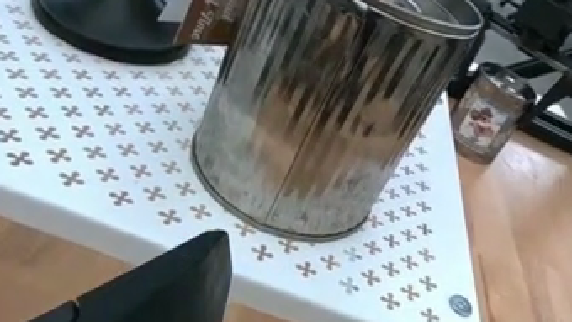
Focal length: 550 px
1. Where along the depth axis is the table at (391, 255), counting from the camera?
0.209 metres
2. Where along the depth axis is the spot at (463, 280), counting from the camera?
0.212 metres
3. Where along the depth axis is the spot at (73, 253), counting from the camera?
0.331 metres
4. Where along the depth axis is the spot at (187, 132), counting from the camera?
0.224 metres
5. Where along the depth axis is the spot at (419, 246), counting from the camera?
0.220 metres
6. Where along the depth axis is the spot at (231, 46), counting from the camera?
0.186 metres
